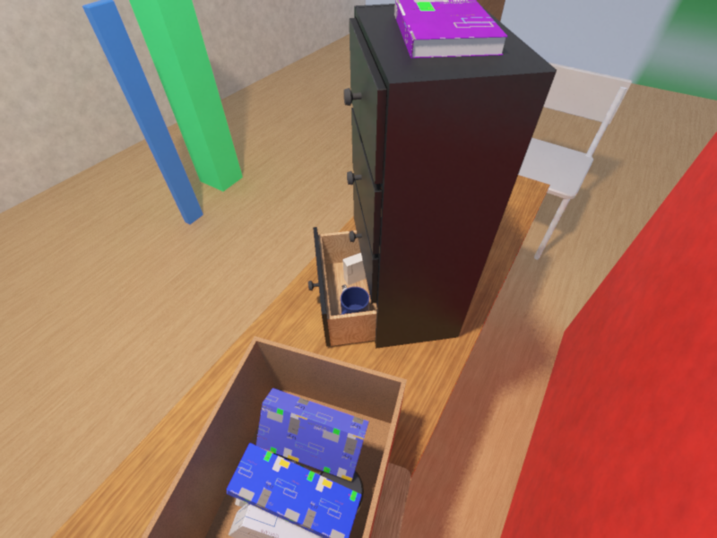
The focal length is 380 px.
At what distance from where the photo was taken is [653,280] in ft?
3.299

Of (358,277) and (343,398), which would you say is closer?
(343,398)

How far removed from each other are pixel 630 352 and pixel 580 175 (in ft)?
4.156

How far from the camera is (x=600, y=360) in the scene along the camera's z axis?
1.133 meters

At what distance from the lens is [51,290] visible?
204.0 cm

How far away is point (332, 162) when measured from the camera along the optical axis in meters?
2.802

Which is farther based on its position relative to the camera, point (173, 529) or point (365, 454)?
point (365, 454)

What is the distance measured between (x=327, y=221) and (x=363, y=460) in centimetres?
175.0

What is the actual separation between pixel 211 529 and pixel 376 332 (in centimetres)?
50.1

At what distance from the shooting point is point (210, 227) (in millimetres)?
2357

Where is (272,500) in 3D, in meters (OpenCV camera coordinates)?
(-0.115, 0.311, 0.508)

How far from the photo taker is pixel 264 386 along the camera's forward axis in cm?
81.9

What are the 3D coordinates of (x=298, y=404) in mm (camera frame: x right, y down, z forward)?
(-102, 232, 647)

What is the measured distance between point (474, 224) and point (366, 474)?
53.9cm

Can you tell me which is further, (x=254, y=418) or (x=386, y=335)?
(x=386, y=335)

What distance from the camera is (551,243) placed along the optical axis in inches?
88.19

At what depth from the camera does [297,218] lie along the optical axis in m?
2.404
